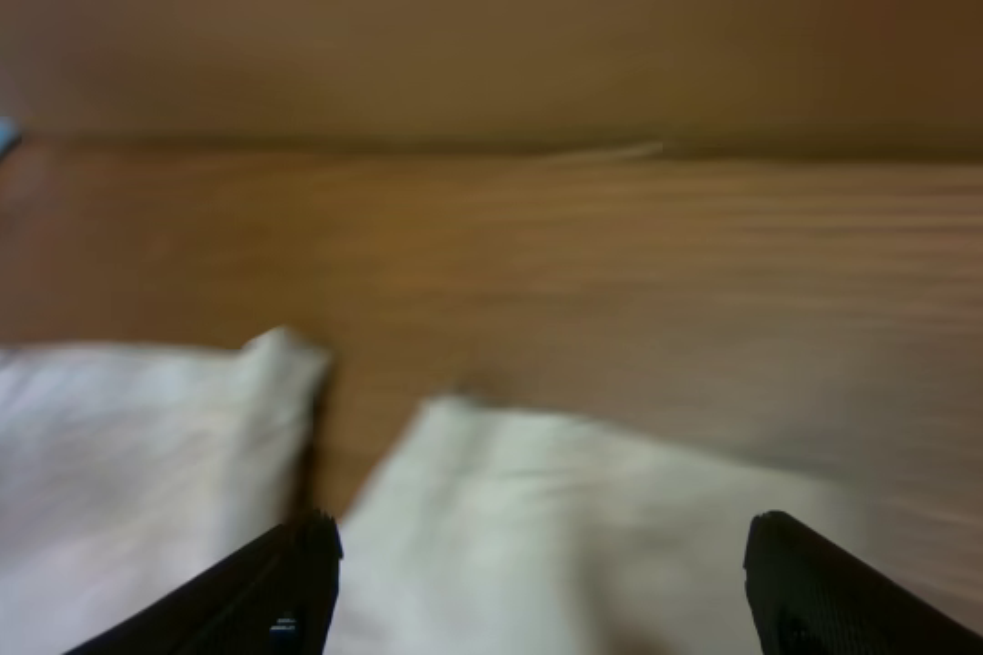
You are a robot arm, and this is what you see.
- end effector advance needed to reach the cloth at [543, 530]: 0.11 m.
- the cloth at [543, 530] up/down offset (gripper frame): 0.10 m down.
